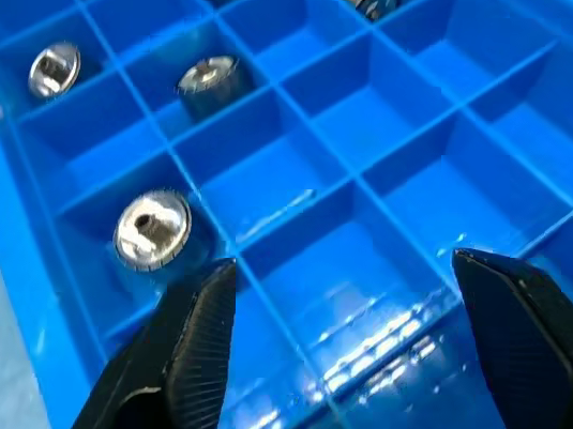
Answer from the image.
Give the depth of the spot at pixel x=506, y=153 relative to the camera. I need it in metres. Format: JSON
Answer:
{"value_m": 0.146}
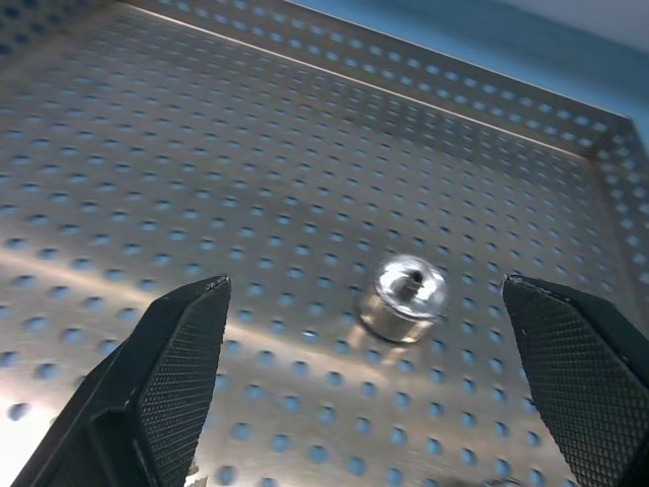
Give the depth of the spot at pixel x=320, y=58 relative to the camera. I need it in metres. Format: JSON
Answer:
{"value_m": 0.383}
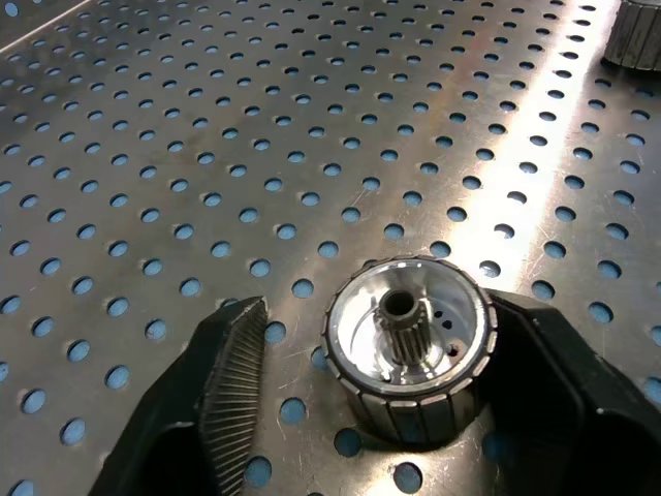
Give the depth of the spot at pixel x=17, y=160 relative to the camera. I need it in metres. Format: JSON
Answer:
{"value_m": 0.169}
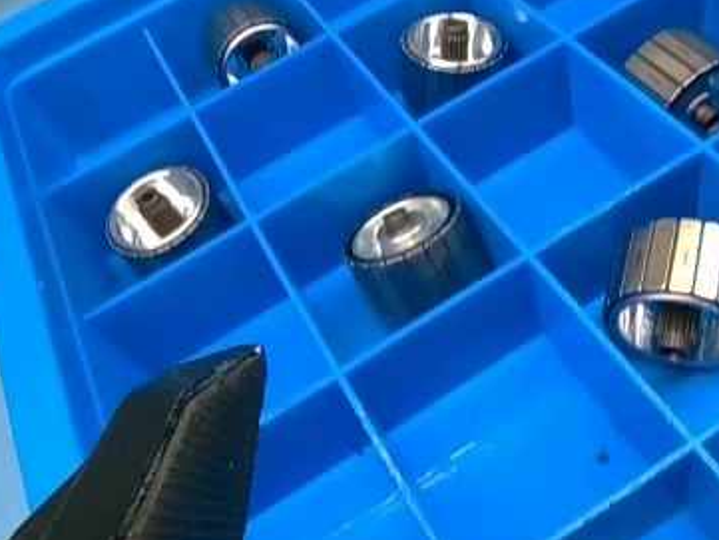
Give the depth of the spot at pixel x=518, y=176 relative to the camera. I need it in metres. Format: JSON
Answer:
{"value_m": 0.240}
